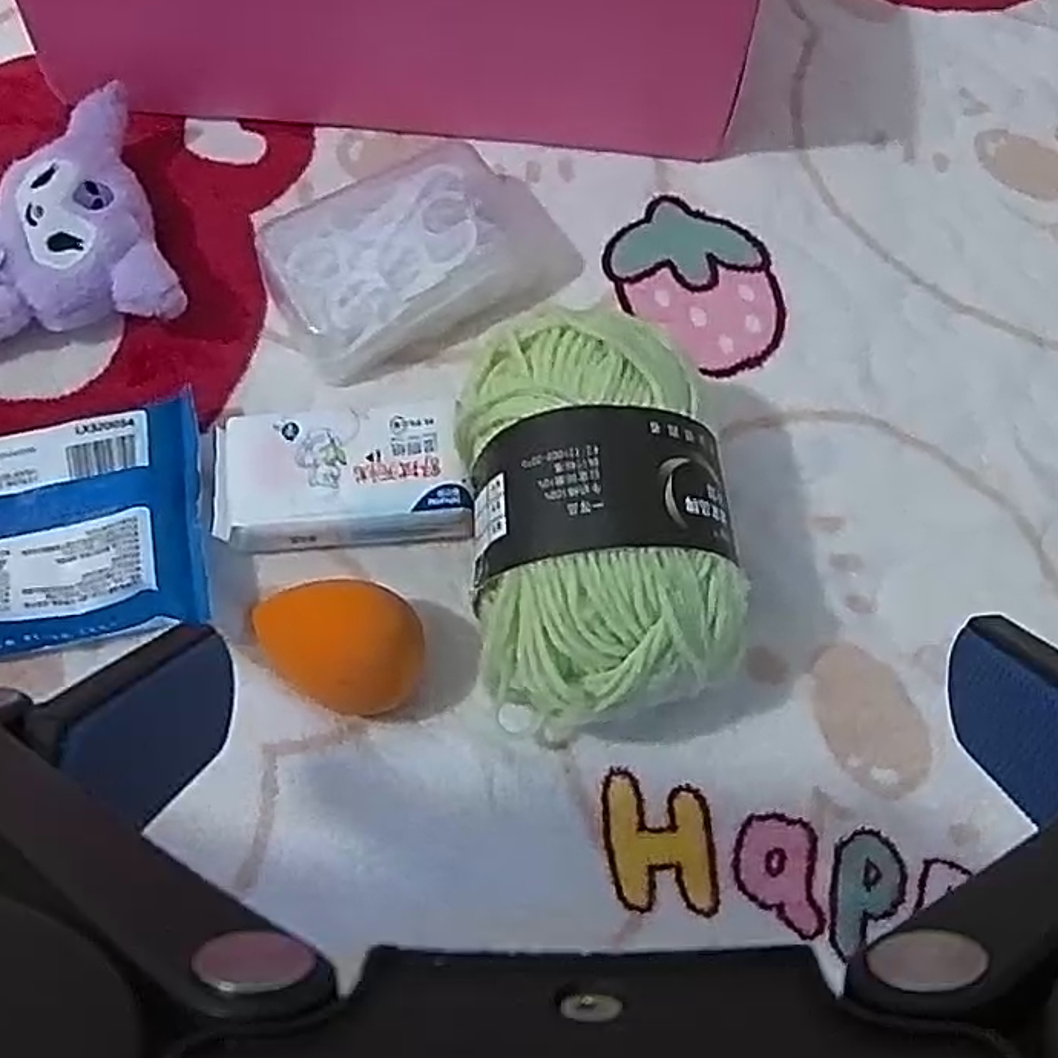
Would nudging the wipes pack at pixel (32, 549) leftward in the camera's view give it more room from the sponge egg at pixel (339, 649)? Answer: yes
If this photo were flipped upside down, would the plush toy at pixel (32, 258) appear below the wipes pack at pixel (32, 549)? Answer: yes
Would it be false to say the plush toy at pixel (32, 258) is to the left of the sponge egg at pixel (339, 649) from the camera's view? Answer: no
